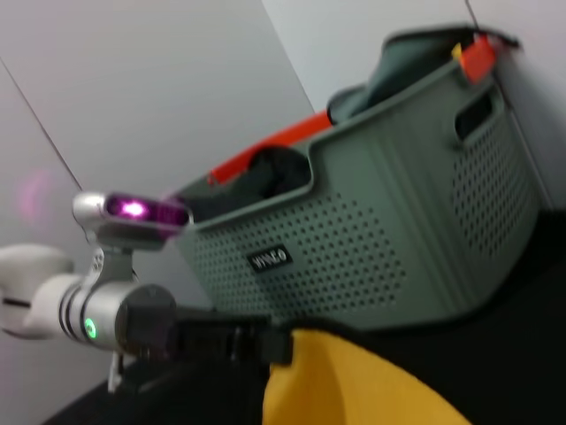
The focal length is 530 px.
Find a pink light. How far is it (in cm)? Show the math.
Position in the image: (134, 208)
Edge pixels: (123, 204), (144, 213)
Span in pixels = √((144 − 123)² + (213 − 204)²) = 23 px
True span ≈ 1.6 cm
Depth = focal length × true span ÷ span in pixels = 530 × 1.6 ÷ 23 = 36.9 cm
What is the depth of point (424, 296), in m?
0.450
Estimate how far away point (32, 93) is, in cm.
70.9
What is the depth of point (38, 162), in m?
0.712
